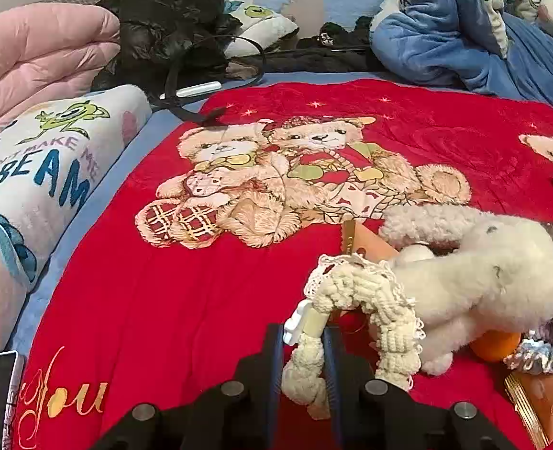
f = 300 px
Q1. What's the camera depth reading for point (369, 395), in centimetres? Return JSON.
A1. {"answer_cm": 6.8}

Q2. Determine whether point (354, 295) is positioned at a distance of less than 4.4 centimetres from the camera. Return JSON.
A2. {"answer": false}

Q3. what depth is point (378, 188) at
(in centimetres) Return JSON.
A3. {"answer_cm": 27.2}

